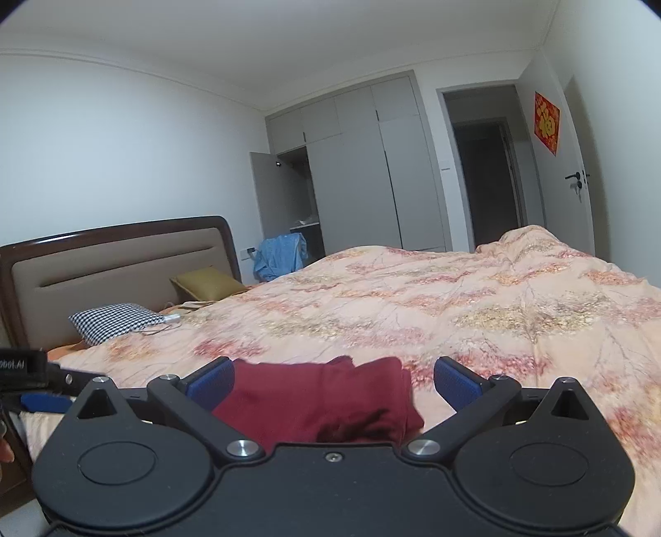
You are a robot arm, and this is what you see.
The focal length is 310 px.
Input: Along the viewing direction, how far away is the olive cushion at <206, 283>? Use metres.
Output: 1.82
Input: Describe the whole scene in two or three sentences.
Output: The view is of a bedroom with white walls, where a bed with a padded headboard is spread with a pale floral cover and holds a dark red cloth and two pillows. Behind the bed is a grey built-in wardrobe with one door open and a blue cloth nearby. To the right, a white door with a red decoration stands open, and a black gripper fills the foreground.
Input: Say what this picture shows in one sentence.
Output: A black gripper with blue pads is held in front of a dark red folded cloth on a bed with a floral cover.
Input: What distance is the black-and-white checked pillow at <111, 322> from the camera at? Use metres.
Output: 1.07
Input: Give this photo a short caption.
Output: Gripper facing a red cloth on a bed
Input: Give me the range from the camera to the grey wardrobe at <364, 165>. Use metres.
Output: 2.93
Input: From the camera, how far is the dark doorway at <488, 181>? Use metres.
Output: 3.87
